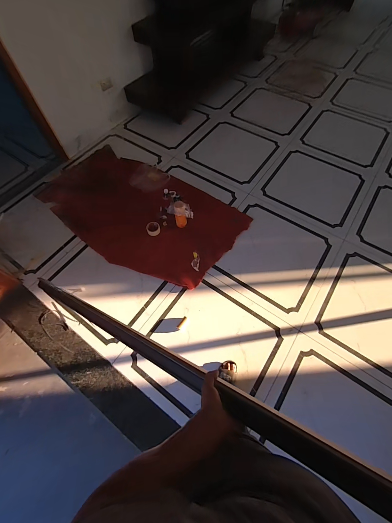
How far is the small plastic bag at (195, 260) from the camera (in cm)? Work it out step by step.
Opposite edges: (196, 252), (195, 270)
Physical span ~ 12.9 cm
Apparent span = sqrt((196 - 195)**2 + (270 - 252)**2) = 18 px
Focal length ~ 230 px
Distance from the camera = focal length * physical span / apparent span = 230 * 12.9 / 18 = 164.8 cm
